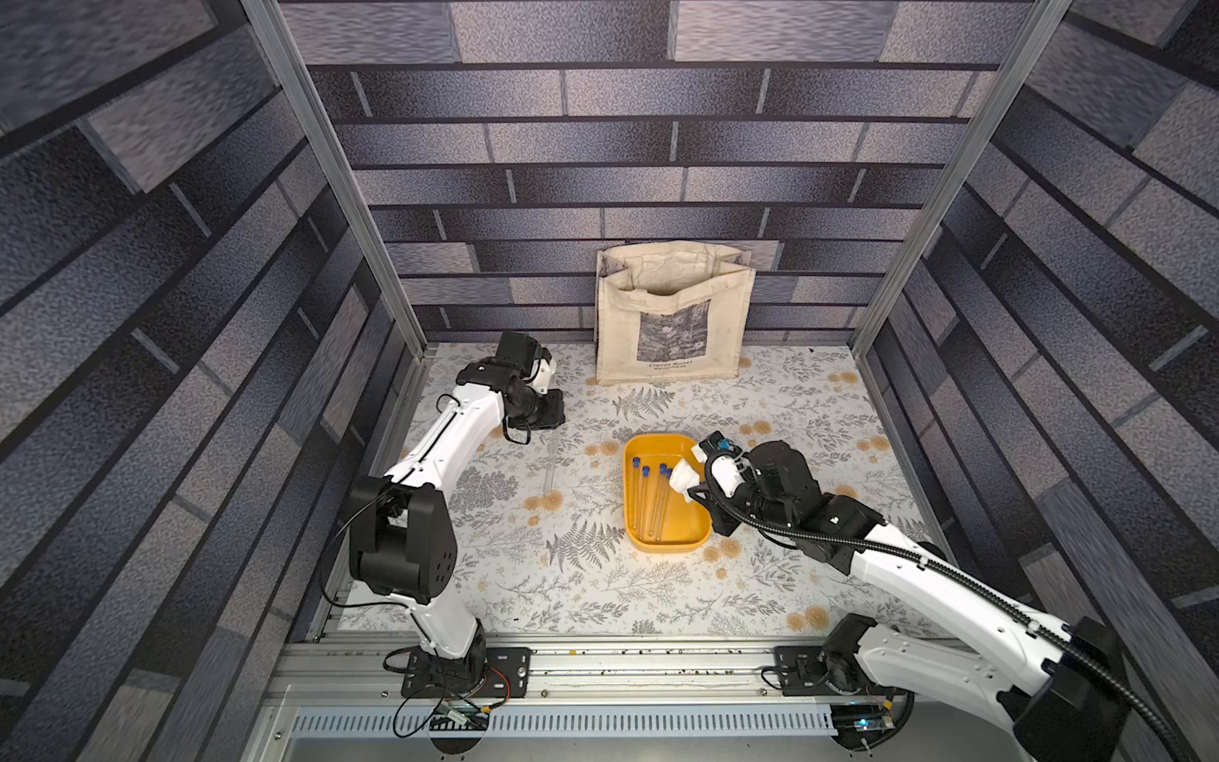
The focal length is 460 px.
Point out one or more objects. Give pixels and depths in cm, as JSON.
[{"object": "beige canvas tote bag", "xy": [664, 310], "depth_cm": 94.9}]
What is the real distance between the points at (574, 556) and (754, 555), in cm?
34.4
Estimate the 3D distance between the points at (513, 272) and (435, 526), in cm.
76.6
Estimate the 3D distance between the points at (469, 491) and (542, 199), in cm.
63.3
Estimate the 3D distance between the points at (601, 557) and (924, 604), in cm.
53.7
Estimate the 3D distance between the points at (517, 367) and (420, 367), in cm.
64.7
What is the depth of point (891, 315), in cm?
115.2
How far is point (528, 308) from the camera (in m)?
1.185
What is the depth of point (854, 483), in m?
0.983
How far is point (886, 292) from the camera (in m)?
1.112
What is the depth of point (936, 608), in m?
0.477
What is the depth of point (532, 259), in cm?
107.9
